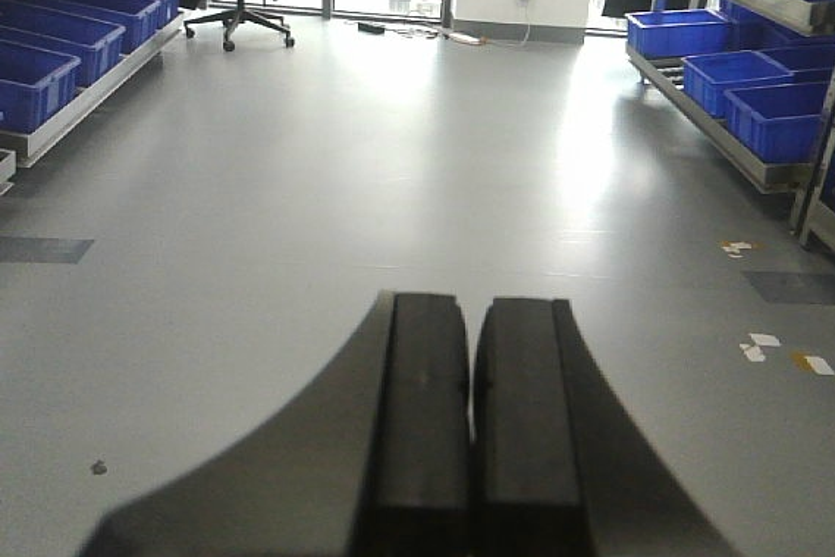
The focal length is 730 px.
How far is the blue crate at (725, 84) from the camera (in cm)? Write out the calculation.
True span ~ 43.3 cm
Opposite edges: (684, 89), (792, 77)
Span in the image = sqrt((792 - 684)**2 + (89 - 77)**2) = 109 px
Depth = focal length * true span / span in the image = 730 * 43.3 / 109 = 290.0 cm
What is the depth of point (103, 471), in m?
1.314
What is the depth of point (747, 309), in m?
1.949
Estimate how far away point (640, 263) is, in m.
2.127
